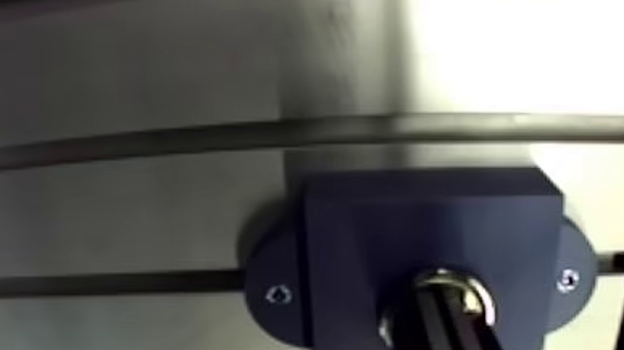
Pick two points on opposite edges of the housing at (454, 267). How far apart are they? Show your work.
True size ≈ 11.7 cm
Opposite edges: (245, 280), (595, 259)
Size in the image = √((595 − 245)² + (280 − 259)²) = 351 px
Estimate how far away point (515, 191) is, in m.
0.171
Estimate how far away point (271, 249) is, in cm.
19.4
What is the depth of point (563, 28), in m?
0.169
